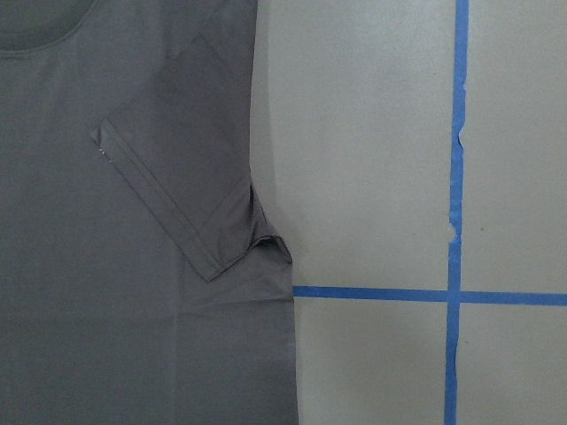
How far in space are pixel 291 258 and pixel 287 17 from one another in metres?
0.208

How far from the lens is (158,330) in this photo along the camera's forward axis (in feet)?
1.234

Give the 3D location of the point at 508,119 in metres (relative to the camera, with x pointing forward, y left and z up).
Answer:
(0.331, -0.181, 0.074)

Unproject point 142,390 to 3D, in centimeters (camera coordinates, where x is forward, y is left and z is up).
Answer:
(38.1, 13.3, -16.8)

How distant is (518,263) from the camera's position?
33.4 centimetres

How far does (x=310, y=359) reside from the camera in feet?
1.184

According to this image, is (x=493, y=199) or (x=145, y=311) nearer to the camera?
(x=493, y=199)

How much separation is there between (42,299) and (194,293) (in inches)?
5.99

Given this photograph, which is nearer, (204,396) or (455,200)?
(455,200)

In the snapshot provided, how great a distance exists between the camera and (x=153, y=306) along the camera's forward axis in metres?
0.376

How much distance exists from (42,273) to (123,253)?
0.086 metres

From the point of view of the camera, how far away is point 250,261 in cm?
36.1

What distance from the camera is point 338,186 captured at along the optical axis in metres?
0.352

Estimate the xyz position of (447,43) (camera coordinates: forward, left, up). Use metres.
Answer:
(0.335, -0.133, 0.137)

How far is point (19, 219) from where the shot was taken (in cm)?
39.2

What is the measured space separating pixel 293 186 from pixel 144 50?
0.183 meters

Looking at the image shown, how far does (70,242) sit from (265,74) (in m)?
0.239

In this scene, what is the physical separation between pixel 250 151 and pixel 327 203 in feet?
0.267

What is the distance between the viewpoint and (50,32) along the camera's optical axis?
14.97 inches

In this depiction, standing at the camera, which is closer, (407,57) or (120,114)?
(407,57)

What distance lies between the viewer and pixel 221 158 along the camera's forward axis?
0.361 m
